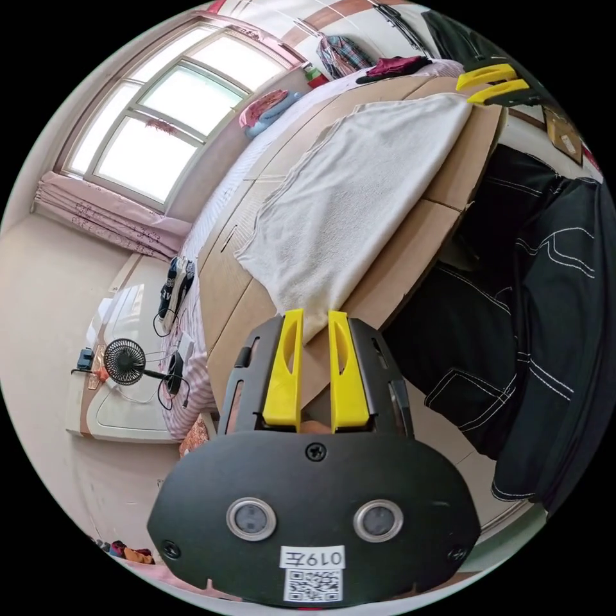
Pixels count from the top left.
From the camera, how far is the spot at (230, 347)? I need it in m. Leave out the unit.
0.419
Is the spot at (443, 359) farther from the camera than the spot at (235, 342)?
nope
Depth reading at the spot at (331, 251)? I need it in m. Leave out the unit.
0.267
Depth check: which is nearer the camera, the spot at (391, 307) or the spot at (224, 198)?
spot at (391, 307)
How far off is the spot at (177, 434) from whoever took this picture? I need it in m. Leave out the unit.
0.679
